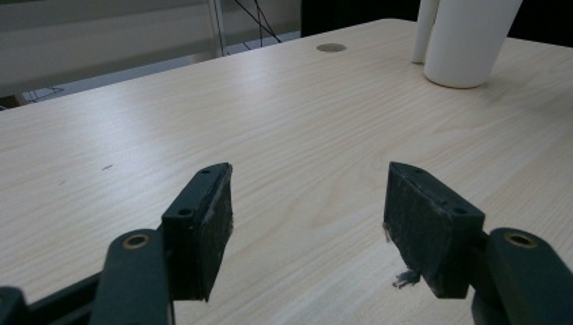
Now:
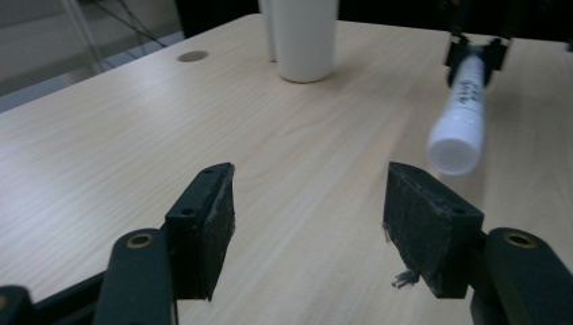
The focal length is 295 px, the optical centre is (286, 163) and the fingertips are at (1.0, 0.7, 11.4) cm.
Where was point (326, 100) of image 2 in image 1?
[480, 108]
